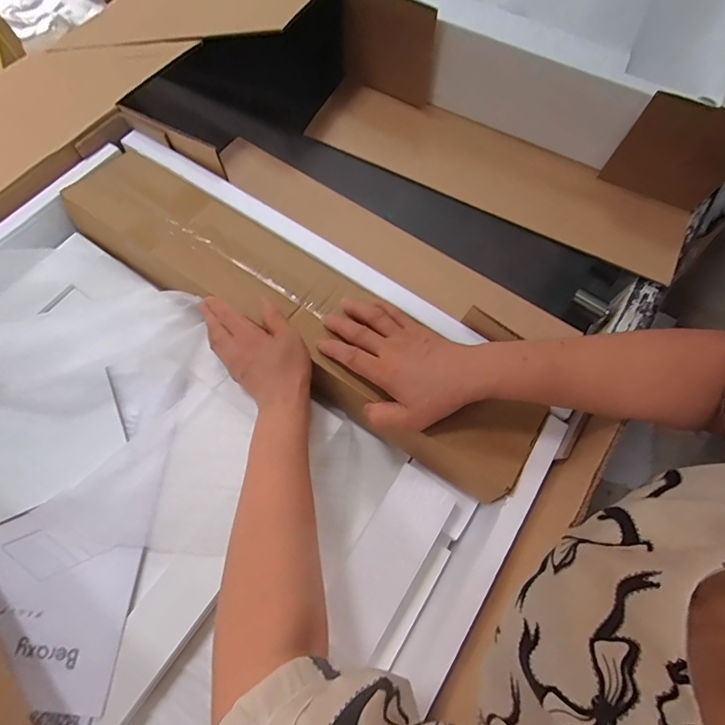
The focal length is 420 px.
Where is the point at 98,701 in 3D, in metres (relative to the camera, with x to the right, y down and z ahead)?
(-0.212, 0.271, 0.338)

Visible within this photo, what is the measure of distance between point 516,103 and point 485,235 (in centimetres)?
20.1

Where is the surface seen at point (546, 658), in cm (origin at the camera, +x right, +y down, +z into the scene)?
(8.9, 14.4, 20.5)

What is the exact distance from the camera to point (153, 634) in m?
0.363

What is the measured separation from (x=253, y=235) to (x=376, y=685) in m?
0.419

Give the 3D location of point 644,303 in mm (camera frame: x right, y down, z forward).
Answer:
(407, -85, 609)

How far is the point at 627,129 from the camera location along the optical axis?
61.7 centimetres

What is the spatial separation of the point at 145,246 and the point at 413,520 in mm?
392

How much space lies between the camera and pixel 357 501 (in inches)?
16.57

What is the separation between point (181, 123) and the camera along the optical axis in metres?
0.720

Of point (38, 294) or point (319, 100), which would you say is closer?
point (38, 294)

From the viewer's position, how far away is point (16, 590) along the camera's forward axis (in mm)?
366

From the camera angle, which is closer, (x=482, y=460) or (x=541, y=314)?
(x=482, y=460)

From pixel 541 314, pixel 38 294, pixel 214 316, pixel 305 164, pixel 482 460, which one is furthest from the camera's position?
pixel 305 164

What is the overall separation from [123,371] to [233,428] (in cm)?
13.6

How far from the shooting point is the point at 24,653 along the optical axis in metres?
0.349

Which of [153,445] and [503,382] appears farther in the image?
[153,445]

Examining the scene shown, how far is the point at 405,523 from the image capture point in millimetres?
387

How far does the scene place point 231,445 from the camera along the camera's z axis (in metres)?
0.389

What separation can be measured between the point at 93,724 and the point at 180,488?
0.186 meters

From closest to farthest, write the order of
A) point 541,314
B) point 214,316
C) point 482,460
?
point 482,460, point 214,316, point 541,314

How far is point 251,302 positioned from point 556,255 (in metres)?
0.459

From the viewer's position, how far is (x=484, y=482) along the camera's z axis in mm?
385
